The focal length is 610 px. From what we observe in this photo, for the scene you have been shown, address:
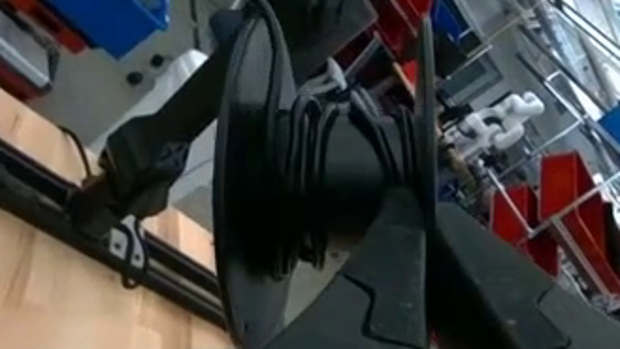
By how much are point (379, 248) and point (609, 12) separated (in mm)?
5384

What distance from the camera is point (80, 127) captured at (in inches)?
87.50

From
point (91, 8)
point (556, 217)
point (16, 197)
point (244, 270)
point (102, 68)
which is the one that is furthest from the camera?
point (556, 217)

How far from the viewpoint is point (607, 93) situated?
4.788 m

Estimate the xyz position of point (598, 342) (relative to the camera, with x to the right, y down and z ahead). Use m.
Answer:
(0.029, 0.017, 0.059)

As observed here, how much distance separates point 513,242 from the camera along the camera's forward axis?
315.2cm

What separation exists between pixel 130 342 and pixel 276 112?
0.638 m

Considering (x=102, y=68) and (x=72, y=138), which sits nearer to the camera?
(x=72, y=138)

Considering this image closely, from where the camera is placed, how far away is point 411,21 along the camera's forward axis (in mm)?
4693

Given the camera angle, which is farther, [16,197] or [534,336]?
[16,197]

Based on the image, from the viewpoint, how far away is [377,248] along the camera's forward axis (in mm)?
84

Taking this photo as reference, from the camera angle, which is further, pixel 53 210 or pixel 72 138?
pixel 72 138

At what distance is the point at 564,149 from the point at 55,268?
340.7 cm

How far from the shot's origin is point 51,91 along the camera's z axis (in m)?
2.218

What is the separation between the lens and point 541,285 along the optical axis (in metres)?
0.071

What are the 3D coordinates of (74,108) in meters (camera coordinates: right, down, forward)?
(-0.842, -0.244, 2.270)

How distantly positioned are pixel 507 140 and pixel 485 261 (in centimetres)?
363.8

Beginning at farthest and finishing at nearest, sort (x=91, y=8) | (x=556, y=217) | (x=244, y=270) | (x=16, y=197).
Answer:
(x=556, y=217)
(x=91, y=8)
(x=16, y=197)
(x=244, y=270)

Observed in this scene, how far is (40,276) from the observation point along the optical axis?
2.148ft

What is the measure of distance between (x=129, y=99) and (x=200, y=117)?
2.103m

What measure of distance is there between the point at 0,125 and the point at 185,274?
294mm

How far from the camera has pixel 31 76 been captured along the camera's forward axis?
201.0cm

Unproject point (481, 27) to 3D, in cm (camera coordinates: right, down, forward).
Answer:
(152.9, -130.7, 521.6)
